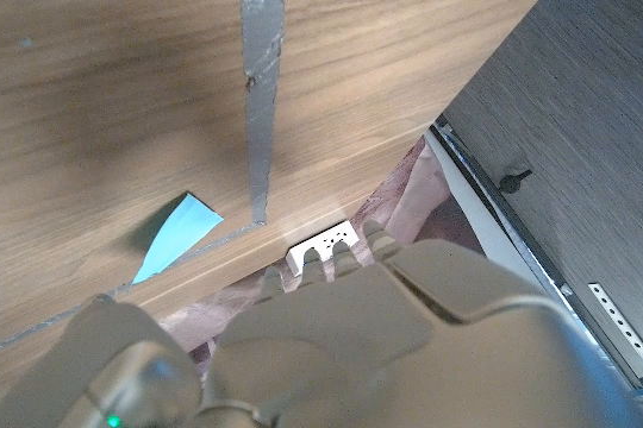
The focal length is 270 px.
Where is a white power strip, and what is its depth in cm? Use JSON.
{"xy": [342, 232], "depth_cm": 55.5}
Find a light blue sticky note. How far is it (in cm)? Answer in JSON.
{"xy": [191, 221], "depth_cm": 21.7}
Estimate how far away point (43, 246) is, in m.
0.16
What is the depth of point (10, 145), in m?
0.10
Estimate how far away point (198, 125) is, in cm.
13.8
